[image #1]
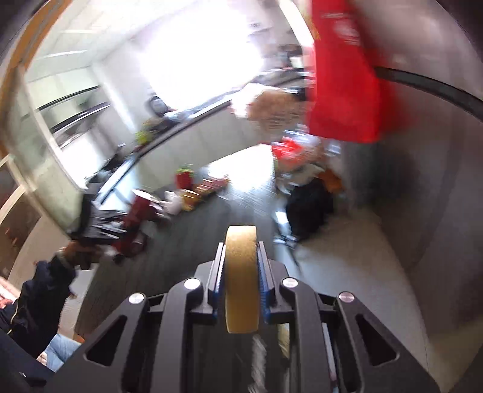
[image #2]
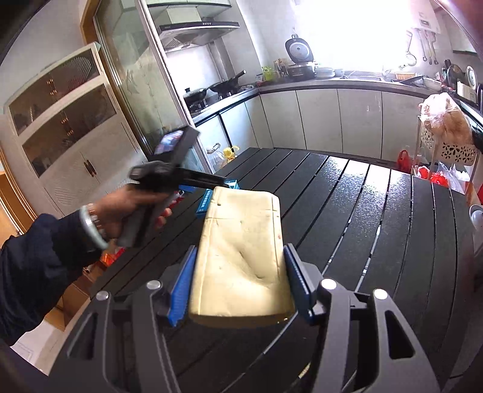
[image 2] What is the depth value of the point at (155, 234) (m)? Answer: Around 0.448 m.
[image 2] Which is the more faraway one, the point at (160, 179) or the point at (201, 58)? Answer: The point at (201, 58).
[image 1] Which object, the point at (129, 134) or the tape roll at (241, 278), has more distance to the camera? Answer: The point at (129, 134).
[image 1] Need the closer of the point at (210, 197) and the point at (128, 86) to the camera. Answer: The point at (210, 197).
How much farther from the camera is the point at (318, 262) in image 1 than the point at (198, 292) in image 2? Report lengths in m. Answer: 0.841 m.
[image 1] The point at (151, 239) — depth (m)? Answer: Around 0.503 m.
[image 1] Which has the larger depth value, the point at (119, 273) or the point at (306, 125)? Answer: The point at (306, 125).
